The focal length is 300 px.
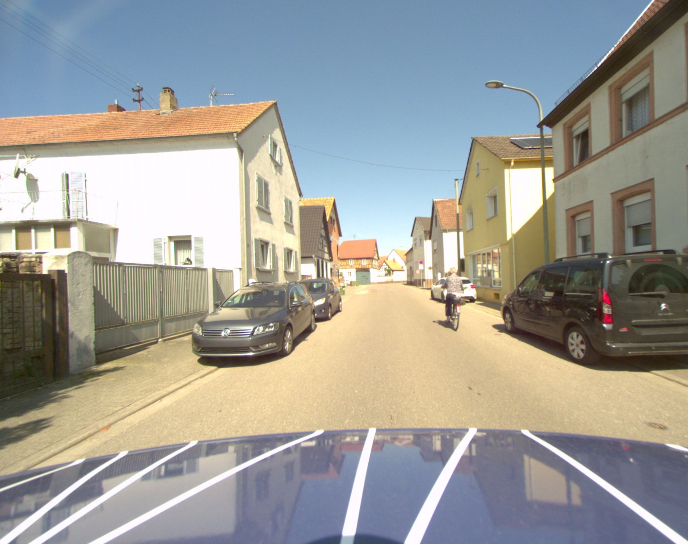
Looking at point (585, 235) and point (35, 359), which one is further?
point (585, 235)

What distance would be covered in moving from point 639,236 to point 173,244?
1466 cm

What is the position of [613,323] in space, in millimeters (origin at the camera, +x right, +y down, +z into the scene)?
(4010, 750, 3998)

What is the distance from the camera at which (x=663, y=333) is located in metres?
3.77

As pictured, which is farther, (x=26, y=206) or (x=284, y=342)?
(x=26, y=206)

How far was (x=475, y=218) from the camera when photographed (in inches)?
690

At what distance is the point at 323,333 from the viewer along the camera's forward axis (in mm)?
9365

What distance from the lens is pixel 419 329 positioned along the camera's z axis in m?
8.93

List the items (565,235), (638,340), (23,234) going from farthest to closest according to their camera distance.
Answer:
1. (23,234)
2. (565,235)
3. (638,340)

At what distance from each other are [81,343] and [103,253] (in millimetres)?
8026

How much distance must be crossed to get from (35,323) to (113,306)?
1665mm

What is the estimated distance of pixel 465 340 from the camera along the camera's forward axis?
7.29 metres

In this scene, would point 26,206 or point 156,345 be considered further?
point 26,206

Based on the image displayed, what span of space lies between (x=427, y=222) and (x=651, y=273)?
129 ft

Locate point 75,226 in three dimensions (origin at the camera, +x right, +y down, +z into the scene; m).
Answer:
(-8.59, -1.45, 10.66)

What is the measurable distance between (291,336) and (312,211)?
20247 millimetres

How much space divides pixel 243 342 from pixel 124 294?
3.29 metres

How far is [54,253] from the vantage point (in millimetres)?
10716

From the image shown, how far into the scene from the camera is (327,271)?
27.7 m

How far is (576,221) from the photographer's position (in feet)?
28.4

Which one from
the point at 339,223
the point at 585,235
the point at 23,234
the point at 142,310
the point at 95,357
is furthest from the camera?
the point at 339,223

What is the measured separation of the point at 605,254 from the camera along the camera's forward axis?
23.7 ft

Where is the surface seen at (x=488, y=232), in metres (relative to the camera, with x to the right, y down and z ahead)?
(7.87, -2.15, 15.39)
